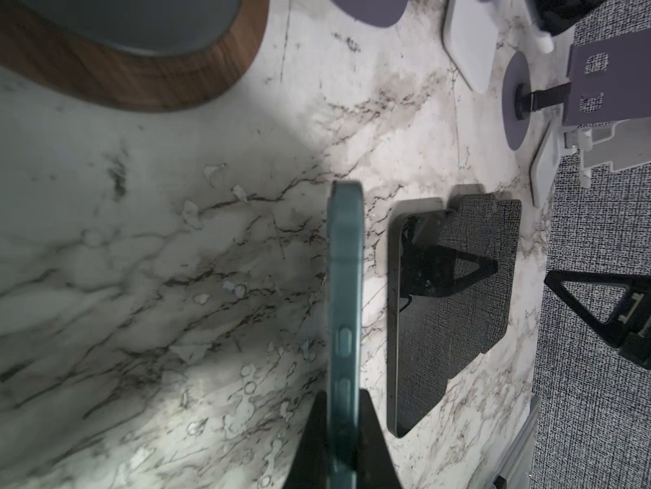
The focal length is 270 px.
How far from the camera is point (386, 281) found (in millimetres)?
169

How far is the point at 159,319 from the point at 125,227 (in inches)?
1.17

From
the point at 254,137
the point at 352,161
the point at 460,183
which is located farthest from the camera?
the point at 460,183

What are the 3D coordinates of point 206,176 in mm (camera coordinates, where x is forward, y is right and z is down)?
(99, -42, -22)

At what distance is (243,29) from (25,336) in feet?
0.346

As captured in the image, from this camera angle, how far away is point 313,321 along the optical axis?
135 millimetres

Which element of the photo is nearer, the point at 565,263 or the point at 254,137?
the point at 254,137

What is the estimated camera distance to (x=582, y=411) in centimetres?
46.2

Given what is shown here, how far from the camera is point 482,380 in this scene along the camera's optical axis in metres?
0.293

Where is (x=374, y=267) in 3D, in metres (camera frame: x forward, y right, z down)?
(0.160, 0.029, 0.013)

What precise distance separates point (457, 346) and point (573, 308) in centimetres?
13.8

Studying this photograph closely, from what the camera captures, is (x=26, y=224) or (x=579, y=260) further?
(x=579, y=260)

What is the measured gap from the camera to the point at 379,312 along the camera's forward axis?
167mm

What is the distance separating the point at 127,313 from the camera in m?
0.088

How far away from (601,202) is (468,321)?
0.398 metres

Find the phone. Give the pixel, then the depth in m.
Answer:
(345, 275), 0.062 m

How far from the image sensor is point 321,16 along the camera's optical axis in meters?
0.122

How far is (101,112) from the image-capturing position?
0.263 ft
